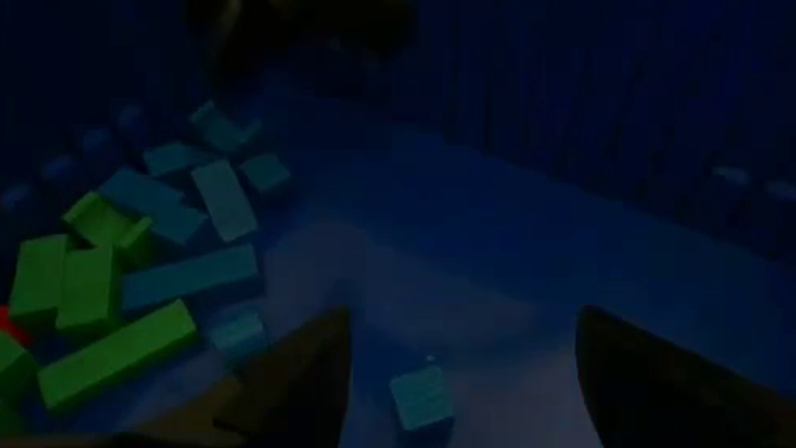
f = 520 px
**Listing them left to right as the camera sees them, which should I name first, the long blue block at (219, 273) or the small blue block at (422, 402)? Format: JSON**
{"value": "the long blue block"}

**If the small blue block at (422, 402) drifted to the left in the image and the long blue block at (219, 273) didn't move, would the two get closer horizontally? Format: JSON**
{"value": "yes"}

